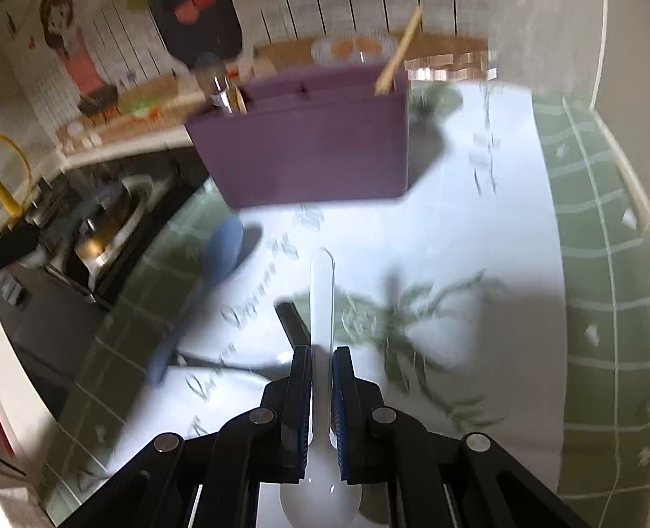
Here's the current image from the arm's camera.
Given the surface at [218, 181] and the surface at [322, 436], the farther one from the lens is the surface at [218, 181].
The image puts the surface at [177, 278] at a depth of 260 mm.
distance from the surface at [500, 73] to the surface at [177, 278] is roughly 420 mm
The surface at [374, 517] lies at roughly 126 mm from the camera.
